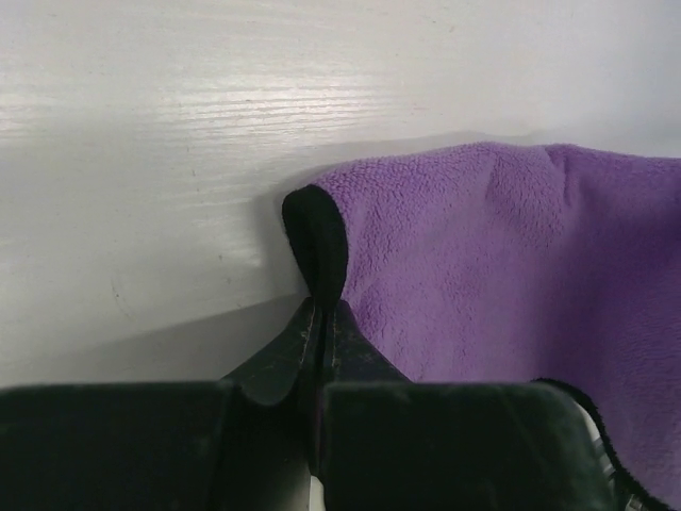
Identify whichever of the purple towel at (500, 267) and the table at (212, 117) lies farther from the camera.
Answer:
The purple towel
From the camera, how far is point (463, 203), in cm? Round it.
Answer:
17 cm
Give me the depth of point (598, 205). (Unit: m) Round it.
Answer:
0.19 m
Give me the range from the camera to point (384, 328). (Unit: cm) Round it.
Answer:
15 cm
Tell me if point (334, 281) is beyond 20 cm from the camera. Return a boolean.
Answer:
False
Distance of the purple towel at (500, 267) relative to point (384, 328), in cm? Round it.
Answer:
7 cm
